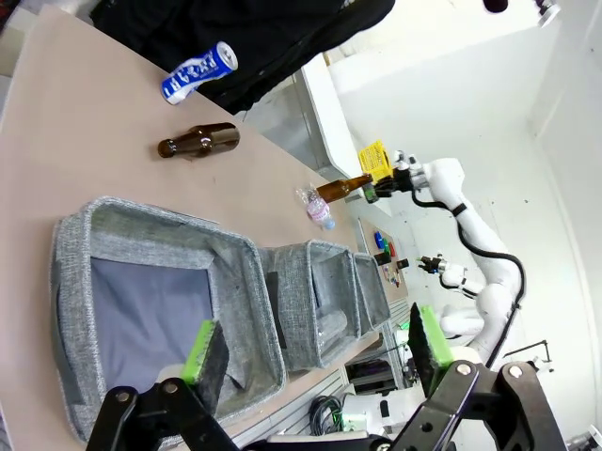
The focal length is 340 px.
Which is closer: the spot at pixel 413,377, the spot at pixel 218,194?
The spot at pixel 218,194.

From where this photo was taken, how far away is the spot at pixel 201,277 (centimeters)? Round it.
47 centimeters.

The spot at pixel 344,215: how much farther than the spot at pixel 42,116 (centimeters)? Round it.
99 centimeters.

Estimate the camera's range to the spot at pixel 318,310. Use centimeters. Round it.
78 centimeters.

From this vantage point, how far off is the spot at pixel 259,163 (centimeters)? Round it.
76 centimeters.

